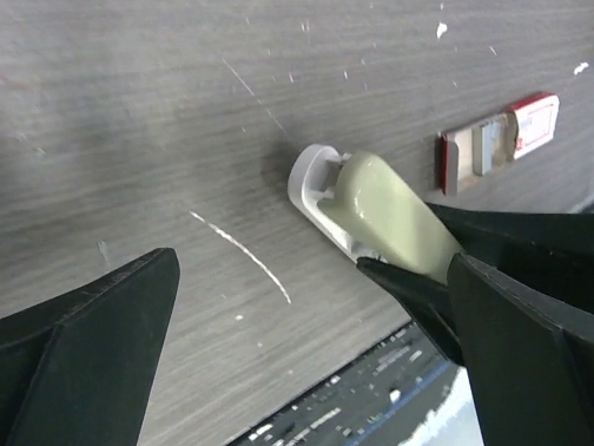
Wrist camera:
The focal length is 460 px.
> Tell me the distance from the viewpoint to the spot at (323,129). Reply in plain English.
Depth: 22.4 cm.
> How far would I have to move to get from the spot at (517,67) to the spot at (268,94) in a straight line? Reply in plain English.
About 23.2 cm.
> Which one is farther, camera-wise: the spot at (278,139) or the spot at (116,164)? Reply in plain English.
The spot at (278,139).
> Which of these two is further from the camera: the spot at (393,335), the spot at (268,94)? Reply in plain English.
The spot at (393,335) is further away.
